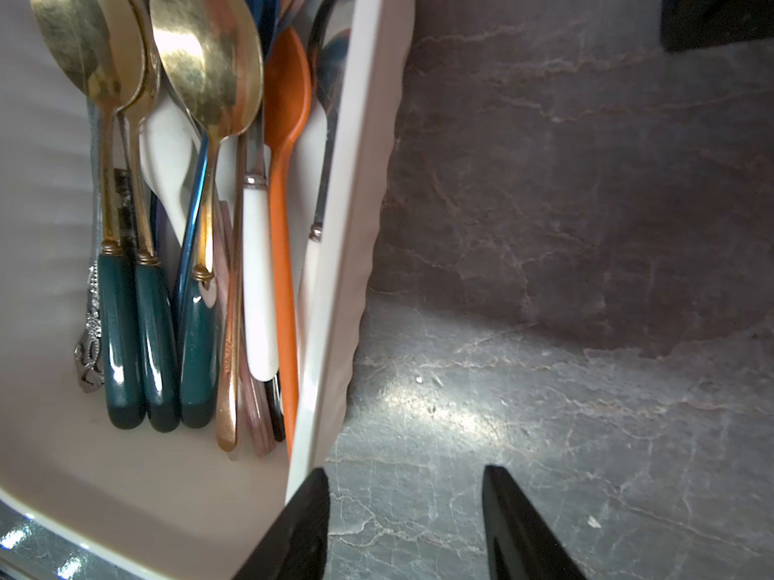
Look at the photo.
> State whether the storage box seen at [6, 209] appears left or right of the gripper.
Left.
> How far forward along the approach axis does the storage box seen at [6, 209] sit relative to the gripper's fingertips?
8.6 centimetres.
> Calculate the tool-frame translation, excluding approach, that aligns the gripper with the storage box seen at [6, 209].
Left by 17.8 centimetres; up by 5.4 centimetres.
